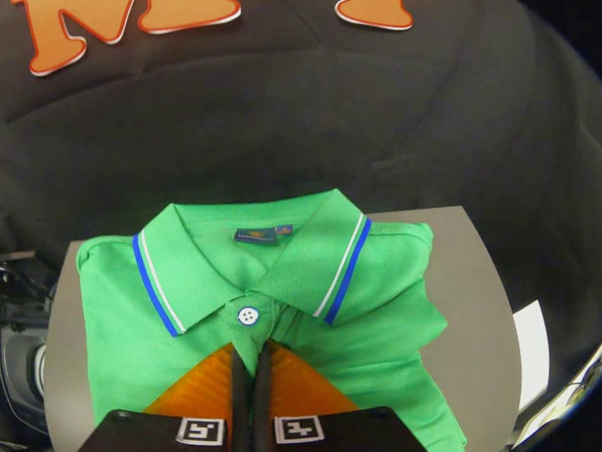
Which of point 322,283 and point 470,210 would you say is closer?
point 322,283

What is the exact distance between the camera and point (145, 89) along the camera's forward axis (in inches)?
14.06

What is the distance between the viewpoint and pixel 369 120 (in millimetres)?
538

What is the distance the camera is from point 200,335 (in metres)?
0.134

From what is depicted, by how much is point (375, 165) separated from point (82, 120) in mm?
676

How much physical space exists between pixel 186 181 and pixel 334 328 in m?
0.533

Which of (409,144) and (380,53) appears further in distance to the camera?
(409,144)

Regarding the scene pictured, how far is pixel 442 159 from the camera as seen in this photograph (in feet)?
2.215

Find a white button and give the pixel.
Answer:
(248, 315)

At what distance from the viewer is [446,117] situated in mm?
556

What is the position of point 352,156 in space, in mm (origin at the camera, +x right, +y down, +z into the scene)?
(126, -186, 615)

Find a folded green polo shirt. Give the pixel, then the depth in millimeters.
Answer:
(211,328), 136 millimeters

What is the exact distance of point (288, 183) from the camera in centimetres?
64.2

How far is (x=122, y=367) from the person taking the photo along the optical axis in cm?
11.5

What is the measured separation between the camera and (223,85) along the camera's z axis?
1.325ft

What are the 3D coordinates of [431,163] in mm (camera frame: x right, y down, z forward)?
(378, -199, 680)

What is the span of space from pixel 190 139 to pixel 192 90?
0.120m

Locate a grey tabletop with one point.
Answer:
[475, 319]

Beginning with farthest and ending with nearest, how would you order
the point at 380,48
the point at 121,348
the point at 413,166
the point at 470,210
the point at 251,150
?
1. the point at 470,210
2. the point at 413,166
3. the point at 251,150
4. the point at 380,48
5. the point at 121,348

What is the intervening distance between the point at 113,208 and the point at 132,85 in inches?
14.78
